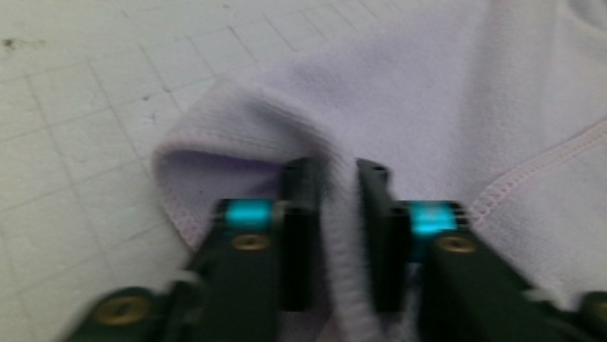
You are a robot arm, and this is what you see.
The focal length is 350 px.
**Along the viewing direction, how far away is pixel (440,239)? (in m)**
0.071 m

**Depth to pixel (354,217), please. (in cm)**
9.0 cm

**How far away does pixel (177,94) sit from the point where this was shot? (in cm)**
12.8 cm

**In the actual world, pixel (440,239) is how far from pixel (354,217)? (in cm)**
2.5 cm

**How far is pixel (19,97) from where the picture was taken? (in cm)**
11.2 cm

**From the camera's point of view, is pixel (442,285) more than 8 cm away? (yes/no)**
no

